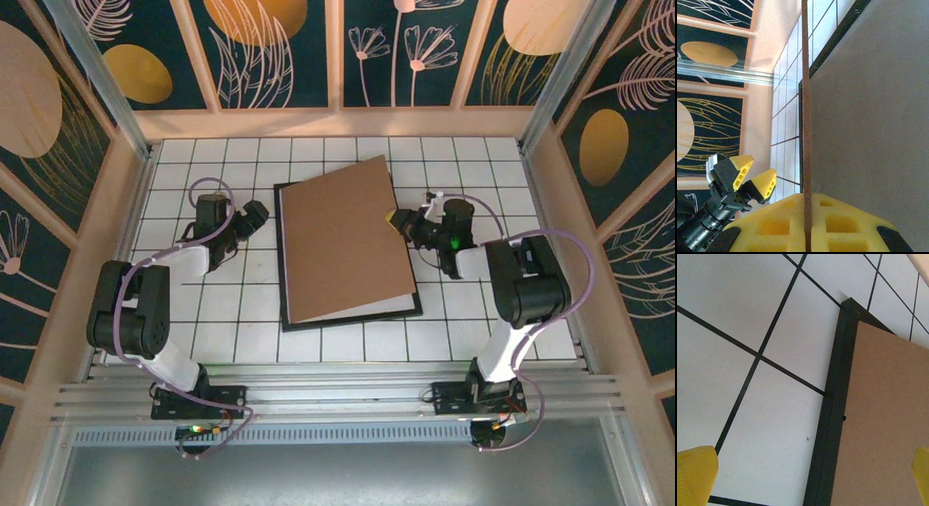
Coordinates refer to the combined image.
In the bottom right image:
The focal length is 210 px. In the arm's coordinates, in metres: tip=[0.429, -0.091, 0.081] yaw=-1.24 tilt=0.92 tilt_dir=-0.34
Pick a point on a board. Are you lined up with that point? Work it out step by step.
Board: pixel (907, 411)
Spot straight below the gripper: (751, 444)
Gap right in the image ~ 0.170 m
Gap up in the image ~ 0.029 m
Image right, in the arm's axes = (cos(yaw), sin(yaw)) = (cos(-1.24), sin(-1.24)) = (0.325, -0.946)
Image up, in the arm's axes = (-sin(yaw), cos(yaw)) = (0.946, 0.325)
Move = gap right * image right + gap up * image up = 0.170 * (0.325, -0.946) + 0.029 * (0.946, 0.325) = (0.083, -0.151) m
Target = tip + move = (0.429, -0.091) + (0.083, -0.151) = (0.512, -0.242) m
Length of the move = sqrt(0.083**2 + (-0.151)**2) = 0.172 m
Lined up (within 0.02 m)? 0.172 >= 0.02, so no
